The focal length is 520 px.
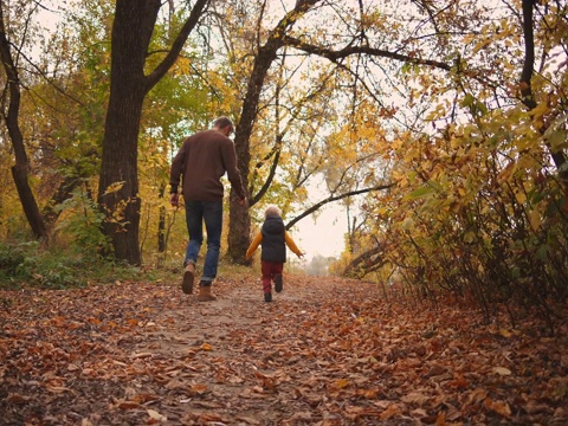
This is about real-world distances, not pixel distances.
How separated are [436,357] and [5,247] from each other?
243 inches

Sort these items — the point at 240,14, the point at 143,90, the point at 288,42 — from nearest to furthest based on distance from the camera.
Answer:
the point at 143,90
the point at 240,14
the point at 288,42

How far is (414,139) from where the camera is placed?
194 inches

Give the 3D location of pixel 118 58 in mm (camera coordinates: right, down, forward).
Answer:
(-2761, -2582, 8561)

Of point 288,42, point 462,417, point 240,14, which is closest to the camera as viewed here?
point 462,417

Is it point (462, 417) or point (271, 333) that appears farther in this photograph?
point (271, 333)

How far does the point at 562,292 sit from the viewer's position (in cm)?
408

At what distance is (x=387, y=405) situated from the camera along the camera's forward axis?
3.18 metres

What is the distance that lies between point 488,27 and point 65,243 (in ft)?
28.3

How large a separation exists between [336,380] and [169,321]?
227 centimetres

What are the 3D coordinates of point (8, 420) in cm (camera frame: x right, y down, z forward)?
(-140, 106, 257)

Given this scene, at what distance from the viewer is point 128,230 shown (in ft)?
29.0

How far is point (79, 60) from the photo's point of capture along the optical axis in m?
14.1

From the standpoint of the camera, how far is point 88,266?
7.95 meters

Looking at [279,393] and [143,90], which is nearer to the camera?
[279,393]

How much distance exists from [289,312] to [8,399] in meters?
4.24

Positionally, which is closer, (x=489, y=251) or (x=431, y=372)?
(x=431, y=372)

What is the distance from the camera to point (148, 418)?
2.86m

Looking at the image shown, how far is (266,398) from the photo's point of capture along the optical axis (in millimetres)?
3411

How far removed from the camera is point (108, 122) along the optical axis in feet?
28.6

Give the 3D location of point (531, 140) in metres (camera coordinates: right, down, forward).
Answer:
(1.24, -0.36, 2.68)

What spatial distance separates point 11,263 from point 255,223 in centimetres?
2267

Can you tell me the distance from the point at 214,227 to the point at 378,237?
7.09ft
